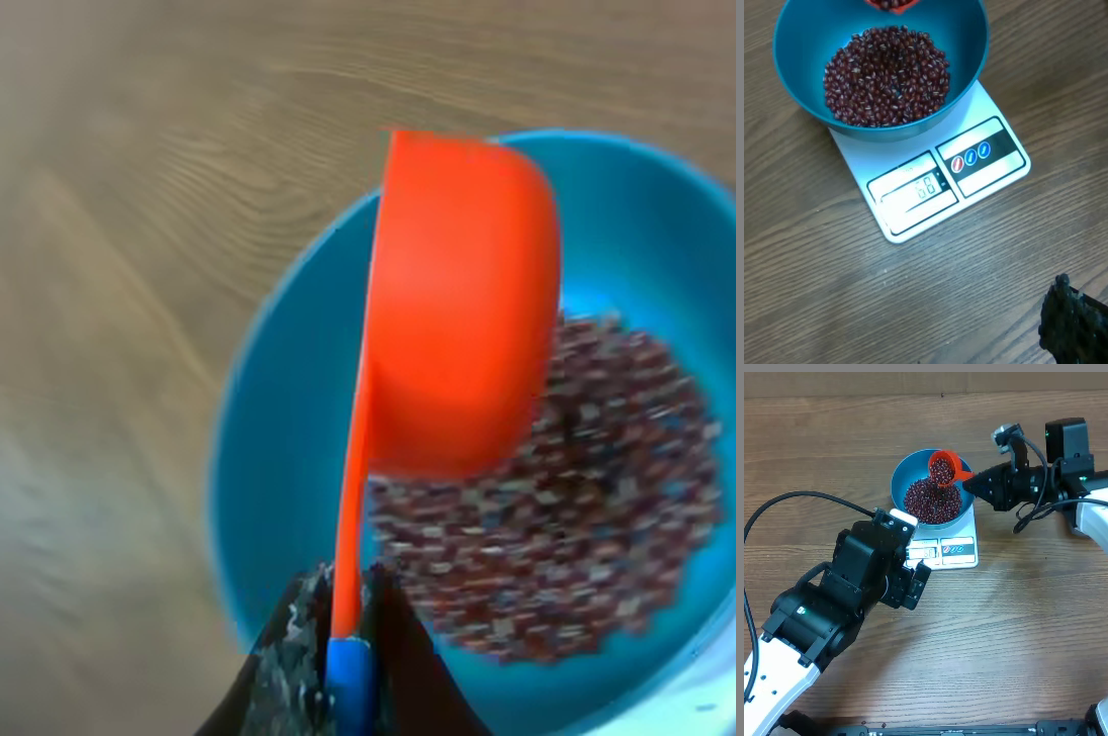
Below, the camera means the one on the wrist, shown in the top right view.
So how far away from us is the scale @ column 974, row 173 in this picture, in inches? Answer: about 12.2 inches
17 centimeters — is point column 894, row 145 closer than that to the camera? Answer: no
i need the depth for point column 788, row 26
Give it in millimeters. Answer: about 256 millimeters
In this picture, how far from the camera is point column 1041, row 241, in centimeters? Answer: about 30.9 centimeters
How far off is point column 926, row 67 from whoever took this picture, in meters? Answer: about 0.304 meters
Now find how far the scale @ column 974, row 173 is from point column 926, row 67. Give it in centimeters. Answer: about 10.6 centimeters
